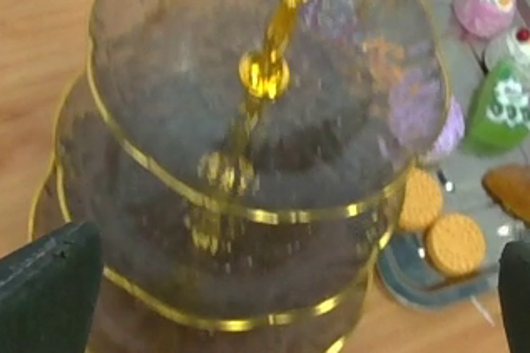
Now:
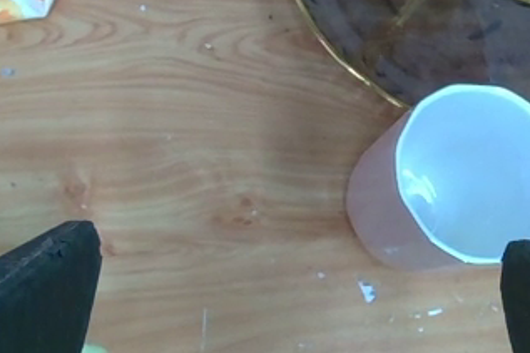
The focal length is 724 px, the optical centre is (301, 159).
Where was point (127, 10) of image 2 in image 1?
out of view
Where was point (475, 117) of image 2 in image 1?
out of view
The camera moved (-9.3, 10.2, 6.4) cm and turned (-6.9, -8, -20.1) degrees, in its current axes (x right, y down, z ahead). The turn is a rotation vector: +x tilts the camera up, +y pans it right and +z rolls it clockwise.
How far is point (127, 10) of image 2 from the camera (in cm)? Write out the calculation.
Match in image 1: out of view, so can't triangulate
Depth by eye ≈ 41.6 cm
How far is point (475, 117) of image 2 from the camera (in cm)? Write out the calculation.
Match in image 1: out of view, so can't triangulate
Depth by eye ≈ 34.2 cm
